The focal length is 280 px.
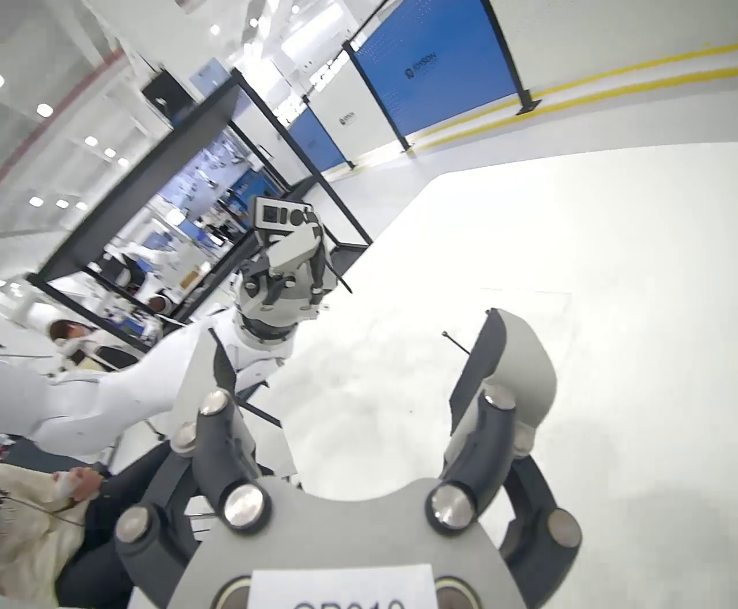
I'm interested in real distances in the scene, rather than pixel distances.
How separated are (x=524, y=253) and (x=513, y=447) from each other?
1.073 feet

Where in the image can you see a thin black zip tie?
(340, 279)

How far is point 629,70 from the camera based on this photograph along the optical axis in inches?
42.29

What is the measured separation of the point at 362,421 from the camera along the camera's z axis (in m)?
0.33

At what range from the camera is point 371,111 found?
2237mm

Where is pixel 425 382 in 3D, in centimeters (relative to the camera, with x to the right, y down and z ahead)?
(7.1, 9.6, 31.3)

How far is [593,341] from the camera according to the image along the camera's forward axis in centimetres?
23.4

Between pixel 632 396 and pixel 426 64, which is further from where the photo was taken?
pixel 426 64

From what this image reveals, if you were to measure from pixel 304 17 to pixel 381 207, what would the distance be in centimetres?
418.2

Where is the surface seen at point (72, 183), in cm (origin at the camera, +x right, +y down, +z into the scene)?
(-283.0, -111.7, 258.1)

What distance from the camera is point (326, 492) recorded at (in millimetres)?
296

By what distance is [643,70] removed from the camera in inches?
41.13

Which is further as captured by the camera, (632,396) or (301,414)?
(301,414)

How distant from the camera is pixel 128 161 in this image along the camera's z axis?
2814mm

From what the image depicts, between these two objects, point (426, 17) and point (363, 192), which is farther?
point (363, 192)

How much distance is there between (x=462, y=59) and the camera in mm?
1523

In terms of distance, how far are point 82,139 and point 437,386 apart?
379.5cm

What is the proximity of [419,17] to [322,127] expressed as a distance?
57.73 inches
